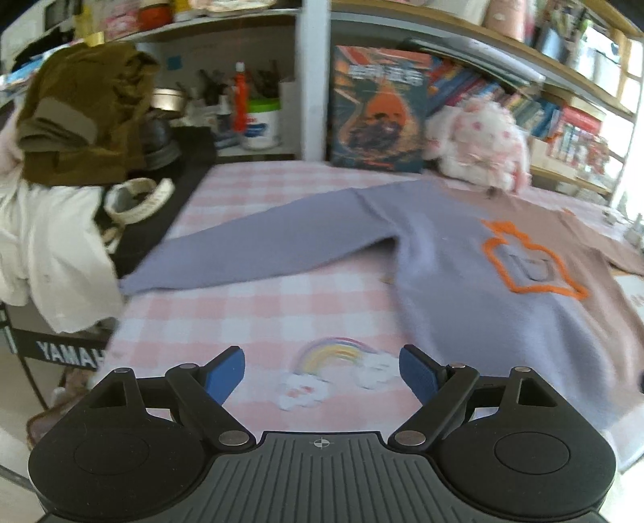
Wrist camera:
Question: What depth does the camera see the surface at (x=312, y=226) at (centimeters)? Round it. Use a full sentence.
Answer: The camera sees the surface at (x=312, y=226) at a depth of 36 cm.

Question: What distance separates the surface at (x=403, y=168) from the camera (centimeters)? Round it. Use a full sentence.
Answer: From the lens, the surface at (x=403, y=168) is about 50 cm away.

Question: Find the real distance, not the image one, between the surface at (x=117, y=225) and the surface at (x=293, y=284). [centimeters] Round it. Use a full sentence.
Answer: The 3D distance between the surface at (x=117, y=225) and the surface at (x=293, y=284) comes to 26 cm.

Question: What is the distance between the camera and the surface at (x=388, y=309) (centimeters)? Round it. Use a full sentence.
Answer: Along the camera's viewing axis, the surface at (x=388, y=309) is 27 cm out.

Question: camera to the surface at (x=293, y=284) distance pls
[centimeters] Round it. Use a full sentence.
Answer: The surface at (x=293, y=284) is at a depth of 29 cm.

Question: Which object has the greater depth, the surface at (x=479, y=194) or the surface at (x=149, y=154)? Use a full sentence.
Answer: Comparing the surface at (x=149, y=154) and the surface at (x=479, y=194), the more distant object is the surface at (x=479, y=194).

